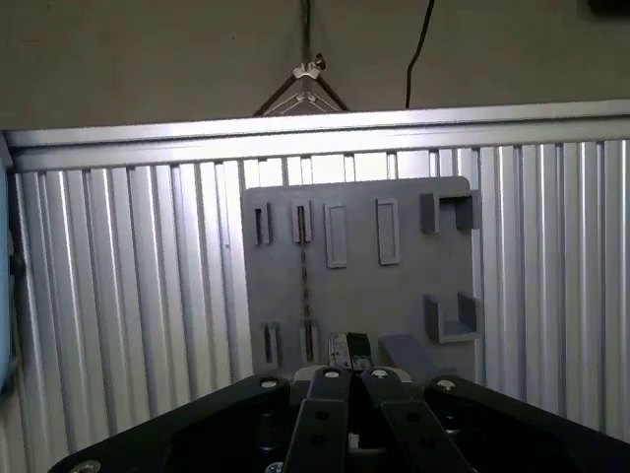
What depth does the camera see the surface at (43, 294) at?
0.356 m from the camera.

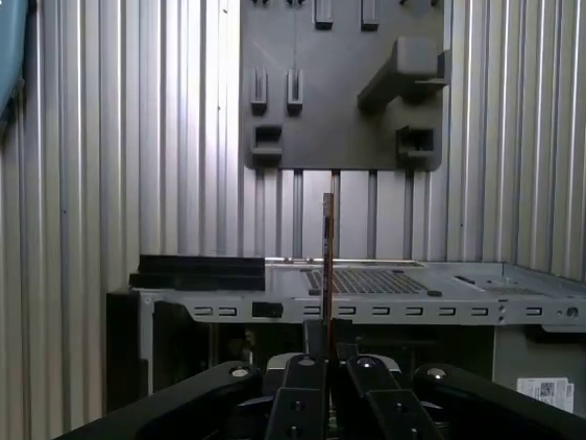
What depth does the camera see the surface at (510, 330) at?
0.285 m from the camera.

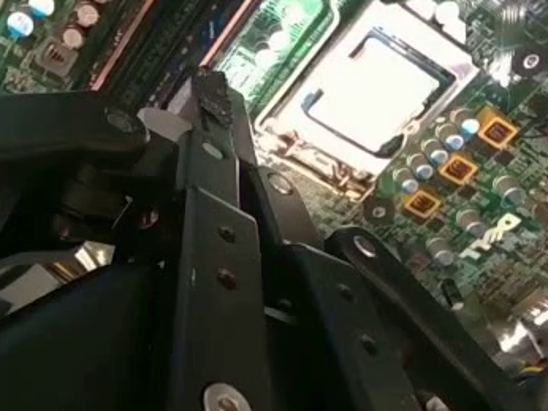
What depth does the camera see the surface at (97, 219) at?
0.109 m from the camera.

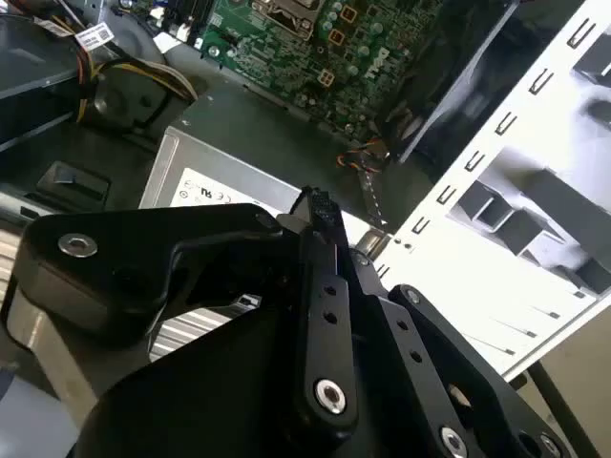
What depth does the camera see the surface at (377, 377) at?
0.082 m from the camera.

